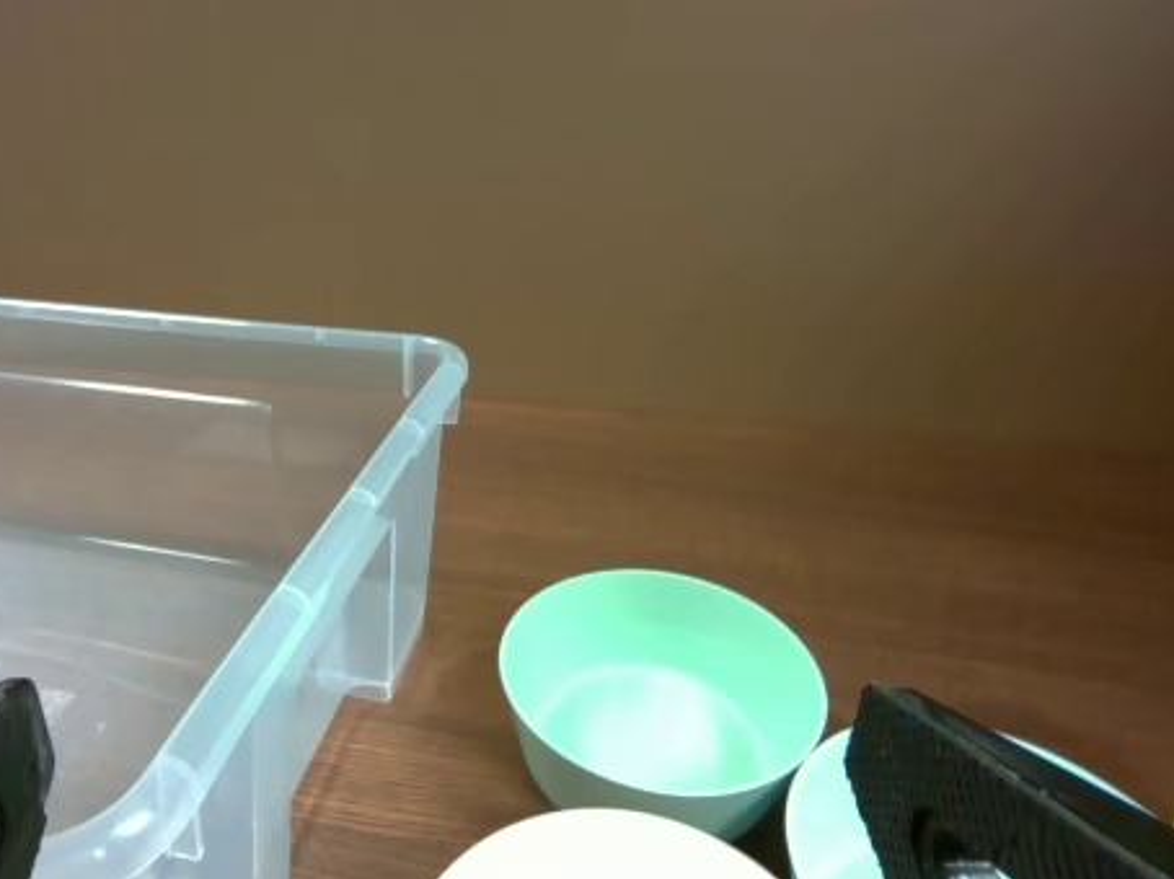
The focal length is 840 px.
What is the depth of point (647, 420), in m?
0.616
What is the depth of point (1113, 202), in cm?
52.5
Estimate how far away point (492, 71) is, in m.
0.543
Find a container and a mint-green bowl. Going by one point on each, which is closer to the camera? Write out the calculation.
Container: at (78, 497), depth: about 45.0 cm
Mint-green bowl: at (660, 676), depth: about 36.3 cm
Compare the depths: 36.3 < 45.0
Closer to the camera: mint-green bowl
